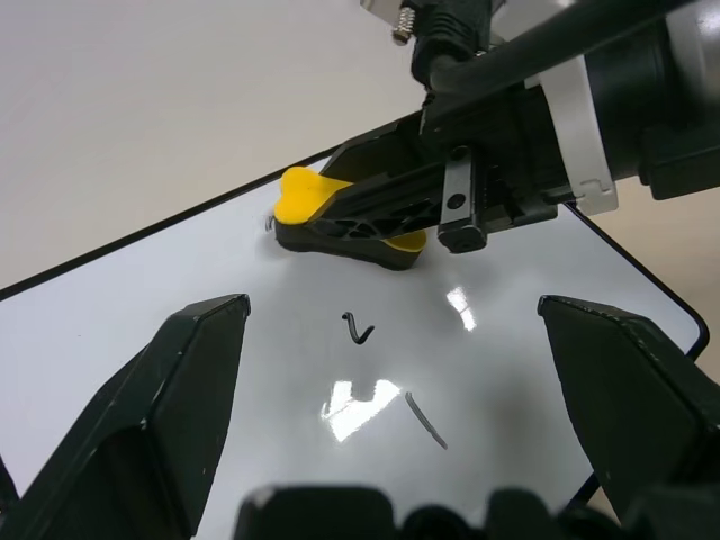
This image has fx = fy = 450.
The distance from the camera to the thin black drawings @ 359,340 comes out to 0.183 meters.
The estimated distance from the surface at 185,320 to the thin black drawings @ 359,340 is 0.112 meters.
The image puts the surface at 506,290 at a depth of 0.212 meters.
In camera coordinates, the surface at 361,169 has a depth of 0.189 meters.
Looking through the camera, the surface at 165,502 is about 0.067 meters away.
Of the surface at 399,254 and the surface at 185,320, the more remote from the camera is the surface at 399,254.
